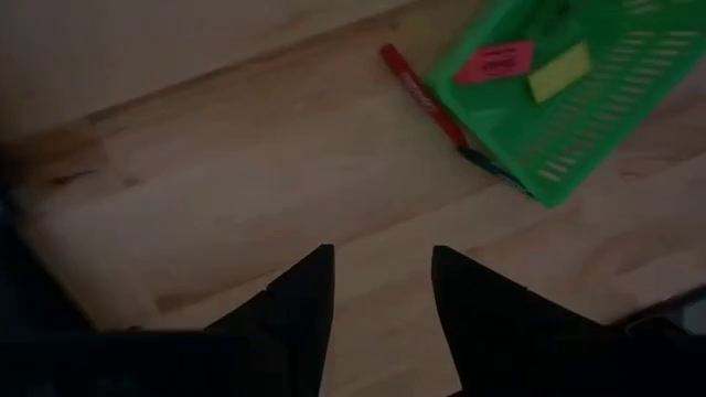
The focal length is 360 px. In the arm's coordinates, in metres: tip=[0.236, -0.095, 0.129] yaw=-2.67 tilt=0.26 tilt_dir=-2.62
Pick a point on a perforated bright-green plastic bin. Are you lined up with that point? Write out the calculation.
Perforated bright-green plastic bin: at (549, 139)
Spot straight below the gripper: (316, 161)
Error right in the image ≈ 0.162 m
Error up in the image ≈ 0.013 m
Image right, in the arm's axes = (cos(yaw), sin(yaw)) = (cos(-2.67), sin(-2.67)) = (-0.891, -0.454)
Image up, in the arm's axes = (-sin(yaw), cos(yaw)) = (0.454, -0.891)
Move = error right · image right + error up · image up = 0.162 · (-0.891, -0.454) + 0.013 · (0.454, -0.891) = (-0.138, -0.085) m
Goal = tip + move = (0.236, -0.095) + (-0.138, -0.085) = (0.098, -0.180) m
Distance to move = √((-0.138)² + (-0.085)²) = 0.162 m
Lined up (within 0.02 m)? 0.162 ≥ 0.02, so no
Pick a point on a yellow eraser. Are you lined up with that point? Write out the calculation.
Yellow eraser: at (569, 66)
Spot straight below the gripper: (316, 161)
Error right in the image ≈ 0.175 m
Error up in the image ≈ 0.061 m
Image right, in the arm's axes = (cos(yaw), sin(yaw)) = (cos(-2.67), sin(-2.67)) = (-0.891, -0.454)
Image up, in the arm's axes = (-sin(yaw), cos(yaw)) = (0.454, -0.891)
Move = error right · image right + error up · image up = 0.175 · (-0.891, -0.454) + 0.061 · (0.454, -0.891) = (-0.128, -0.134) m
Goal = tip + move = (0.236, -0.095) + (-0.128, -0.134) = (0.108, -0.229) m
Distance to move = √((-0.128)² + (-0.134)²) = 0.185 m
Lined up (within 0.02 m)? 0.185 ≥ 0.02, so no
